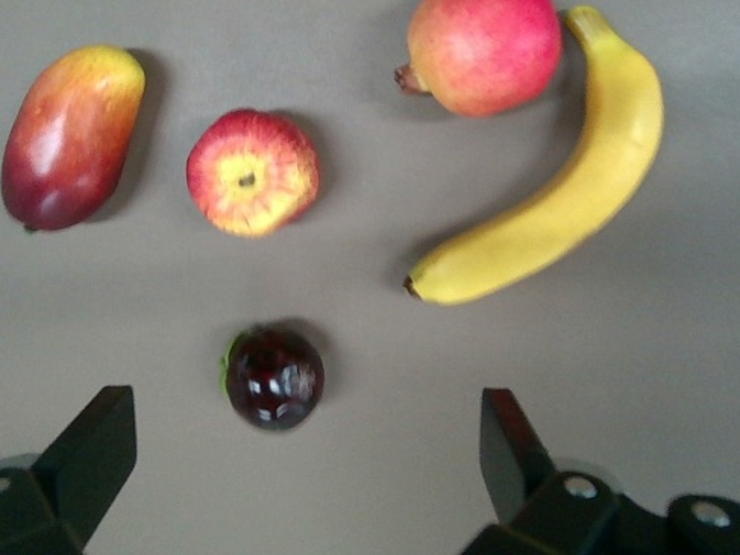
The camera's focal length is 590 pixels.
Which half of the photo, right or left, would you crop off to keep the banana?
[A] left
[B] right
A
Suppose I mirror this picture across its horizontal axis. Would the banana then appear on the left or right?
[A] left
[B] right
B
